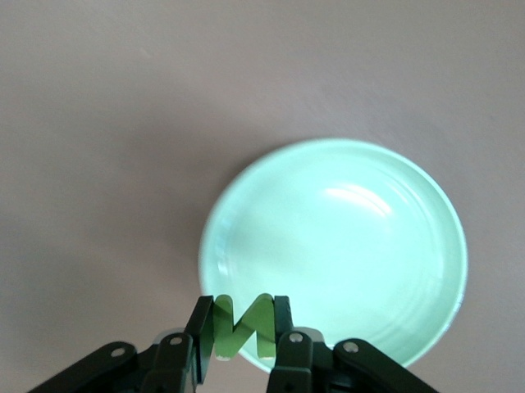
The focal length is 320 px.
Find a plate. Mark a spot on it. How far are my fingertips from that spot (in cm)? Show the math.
Where the fingertips would meet: at (243, 313), depth ≈ 16.4 cm
Plate: at (338, 225), depth ≈ 25.1 cm
Ahead = object depth - fingertip depth = 25.1 - 16.4 = 8.7 cm
Right of the fingertips ≈ 6.9 cm
Down from the fingertips ≈ -3.8 cm
Total distance = sqrt(ahead^2 + right^2 + down^2) = sqrt(8.7^2 + 6.9^2 + (-3.8)^2) = 11.7 cm
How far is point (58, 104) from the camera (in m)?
0.25
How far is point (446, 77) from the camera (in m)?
0.23
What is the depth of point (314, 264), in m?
0.26
